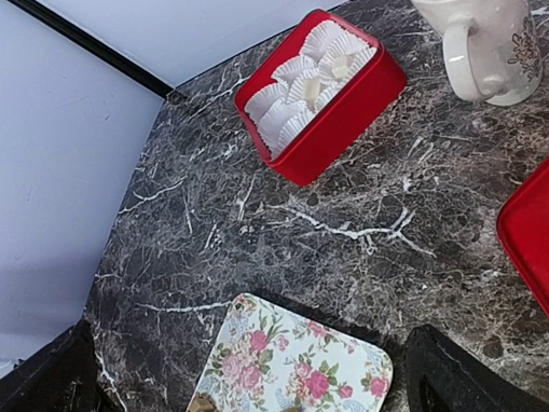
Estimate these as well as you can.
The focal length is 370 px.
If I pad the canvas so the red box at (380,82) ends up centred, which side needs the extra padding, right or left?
right
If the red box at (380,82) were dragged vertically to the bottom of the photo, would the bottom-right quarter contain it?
yes
